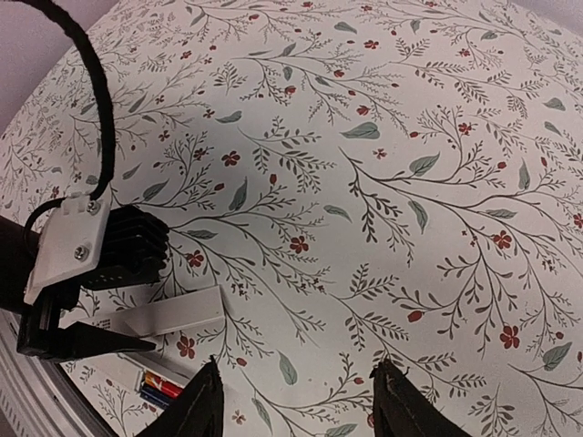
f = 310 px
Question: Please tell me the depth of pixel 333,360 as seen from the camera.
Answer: 20.2 cm

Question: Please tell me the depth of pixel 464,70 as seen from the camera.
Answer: 26.9 cm

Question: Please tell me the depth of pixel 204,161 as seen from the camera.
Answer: 28.3 cm

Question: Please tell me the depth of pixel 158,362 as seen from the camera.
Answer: 22.2 cm

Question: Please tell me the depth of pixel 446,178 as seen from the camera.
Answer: 23.3 cm

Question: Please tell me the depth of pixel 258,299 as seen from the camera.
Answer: 22.8 cm

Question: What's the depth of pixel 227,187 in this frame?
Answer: 26.8 cm

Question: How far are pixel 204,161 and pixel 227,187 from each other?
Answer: 4.0 cm

